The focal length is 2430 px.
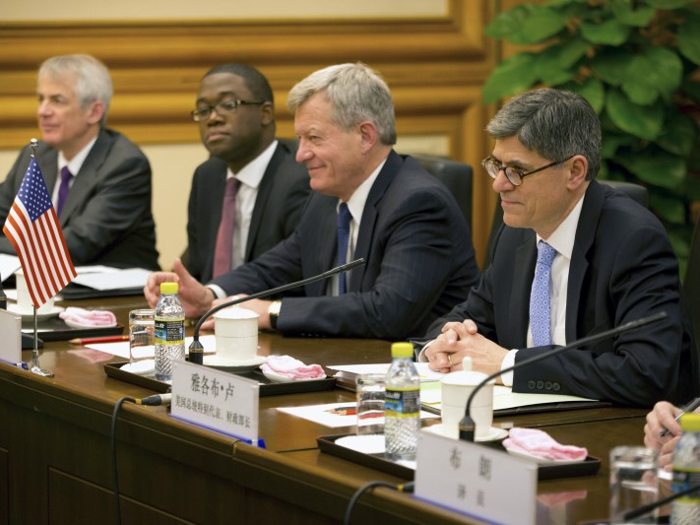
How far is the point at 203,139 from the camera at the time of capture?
9222mm

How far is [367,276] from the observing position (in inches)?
288

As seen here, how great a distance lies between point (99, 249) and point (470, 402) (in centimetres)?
602

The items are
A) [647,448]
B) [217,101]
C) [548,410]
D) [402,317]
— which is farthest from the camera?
[217,101]

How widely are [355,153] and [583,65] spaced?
3.63 meters

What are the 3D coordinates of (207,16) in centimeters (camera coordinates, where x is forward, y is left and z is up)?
(1206, 71, 122)

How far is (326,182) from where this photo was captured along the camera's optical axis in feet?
24.6

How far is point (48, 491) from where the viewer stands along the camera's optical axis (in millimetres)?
5626

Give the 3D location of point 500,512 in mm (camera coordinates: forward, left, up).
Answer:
(3385, -210, -348)

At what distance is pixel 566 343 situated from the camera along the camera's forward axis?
223 inches

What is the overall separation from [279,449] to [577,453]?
1.89 ft

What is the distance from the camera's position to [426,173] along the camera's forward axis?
24.7 feet

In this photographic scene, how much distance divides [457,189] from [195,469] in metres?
3.64

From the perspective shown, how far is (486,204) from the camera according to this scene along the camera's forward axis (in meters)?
13.4

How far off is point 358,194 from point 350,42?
5129mm

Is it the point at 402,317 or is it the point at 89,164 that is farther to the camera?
the point at 89,164

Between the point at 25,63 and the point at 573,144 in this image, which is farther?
the point at 25,63

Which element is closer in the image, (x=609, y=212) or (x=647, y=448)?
(x=647, y=448)

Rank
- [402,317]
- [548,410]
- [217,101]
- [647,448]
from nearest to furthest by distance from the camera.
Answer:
[647,448], [548,410], [402,317], [217,101]

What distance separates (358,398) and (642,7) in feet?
21.5

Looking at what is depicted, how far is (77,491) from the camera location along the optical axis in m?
5.38

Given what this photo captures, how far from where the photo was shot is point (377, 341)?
22.4 ft

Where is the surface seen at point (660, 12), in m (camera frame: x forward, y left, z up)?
(13.84, -1.76, 1.42)
